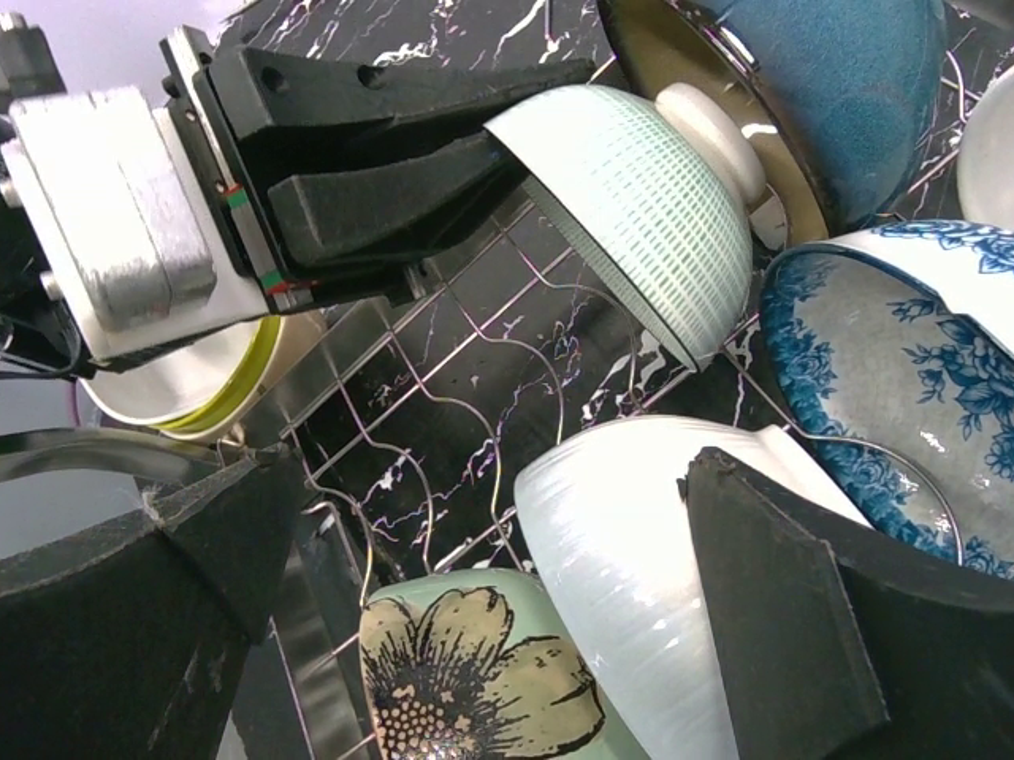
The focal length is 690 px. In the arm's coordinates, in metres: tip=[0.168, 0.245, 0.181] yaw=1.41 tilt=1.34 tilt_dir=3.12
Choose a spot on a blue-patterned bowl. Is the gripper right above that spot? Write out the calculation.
Blue-patterned bowl: pixel (960, 352)
Where the gripper would land: (538, 492)
Error right in the image: about 0.103 m
Error up in the image: about 0.048 m
Image right, in the arm's axes = (cos(yaw), sin(yaw)) = (cos(1.41), sin(1.41)) = (0.160, 0.987)
Image up, in the arm's axes = (-sin(yaw), cos(yaw)) = (-0.987, 0.160)
Move = error right * image right + error up * image up = 0.103 * (0.160, 0.987) + 0.048 * (-0.987, 0.160) = (-0.031, 0.109) m
New position = tip + move = (0.168, 0.245) + (-0.031, 0.109) = (0.137, 0.354) m
Distance to move = sqrt((-0.031)^2 + 0.109^2) = 0.113 m
Lined up (within 0.02 m)? 0.113 >= 0.02, so no
